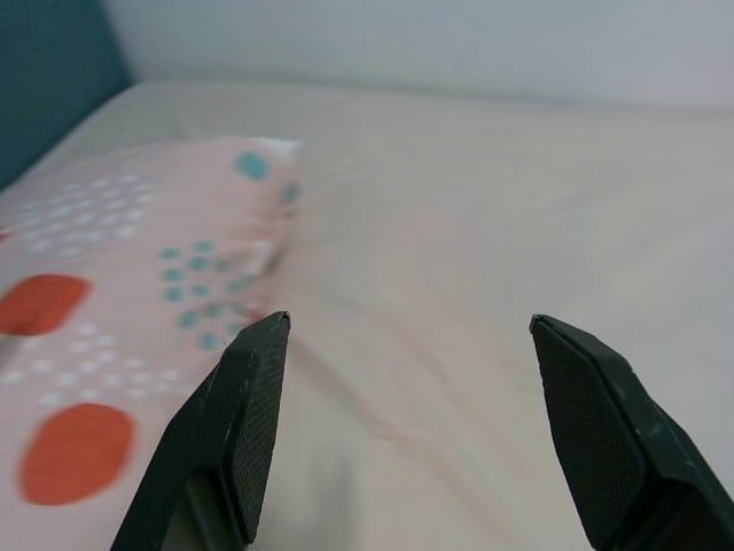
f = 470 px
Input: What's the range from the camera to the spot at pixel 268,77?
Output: Its depth is about 0.883 m.
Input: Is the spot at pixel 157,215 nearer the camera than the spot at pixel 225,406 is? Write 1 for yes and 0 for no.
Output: 0
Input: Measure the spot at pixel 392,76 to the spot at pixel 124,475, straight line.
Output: I'd say 0.766 m.
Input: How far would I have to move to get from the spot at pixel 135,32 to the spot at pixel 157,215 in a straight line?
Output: Looks like 0.665 m.
